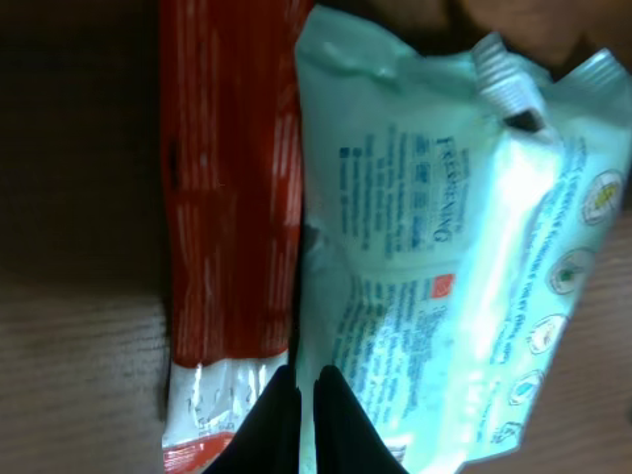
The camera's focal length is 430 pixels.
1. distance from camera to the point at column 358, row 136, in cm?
approximately 7.7 centimetres
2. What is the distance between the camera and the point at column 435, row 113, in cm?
approximately 7.8 centimetres
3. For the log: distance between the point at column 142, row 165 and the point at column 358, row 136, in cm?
approximately 4.5 centimetres
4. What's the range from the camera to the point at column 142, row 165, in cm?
approximately 8.7 centimetres
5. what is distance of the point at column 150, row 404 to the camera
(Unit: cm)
approximately 10.8 centimetres
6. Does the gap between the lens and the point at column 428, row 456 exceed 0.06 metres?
yes
